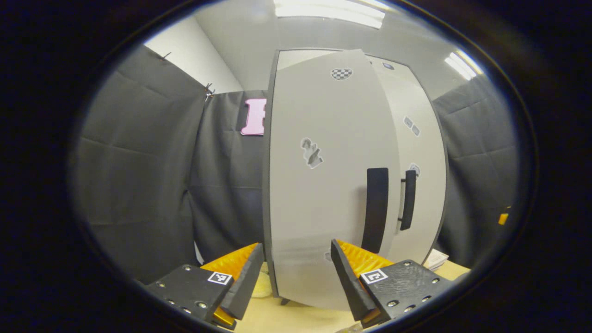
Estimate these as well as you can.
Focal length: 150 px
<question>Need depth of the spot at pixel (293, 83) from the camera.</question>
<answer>30.1 centimeters.</answer>
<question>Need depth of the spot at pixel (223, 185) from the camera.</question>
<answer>78.4 centimeters.</answer>
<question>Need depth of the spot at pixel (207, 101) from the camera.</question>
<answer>88.7 centimeters.</answer>
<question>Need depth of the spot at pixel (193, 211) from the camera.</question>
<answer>71.2 centimeters.</answer>
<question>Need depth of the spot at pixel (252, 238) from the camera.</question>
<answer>76.7 centimeters.</answer>
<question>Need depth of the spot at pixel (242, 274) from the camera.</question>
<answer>7.8 centimeters.</answer>
